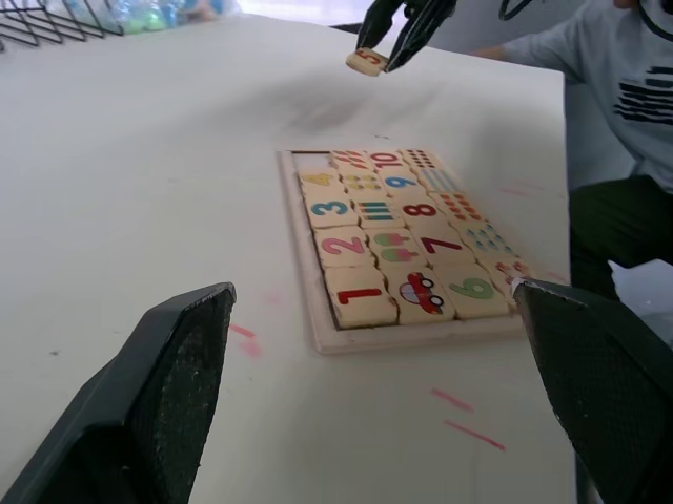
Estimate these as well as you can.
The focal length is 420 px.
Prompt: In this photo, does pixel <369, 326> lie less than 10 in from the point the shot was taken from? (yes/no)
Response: Yes.

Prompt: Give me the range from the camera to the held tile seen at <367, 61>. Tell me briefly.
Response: 12.8 in from the camera.

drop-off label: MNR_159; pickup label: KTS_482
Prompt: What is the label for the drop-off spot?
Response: The drop-off label is MNR_159.

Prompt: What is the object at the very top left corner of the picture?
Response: It is a black wire basket or rack.

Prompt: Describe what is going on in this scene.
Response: A wooden number puzzle sits on a white table marked with a few red lines, and one spot in its frame is empty. A black gripper at the top is holding a tile, while two dark gripper fingers show at the bottom corners. A person in a grey top is at the right edge of the view.

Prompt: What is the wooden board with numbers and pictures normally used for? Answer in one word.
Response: Learning

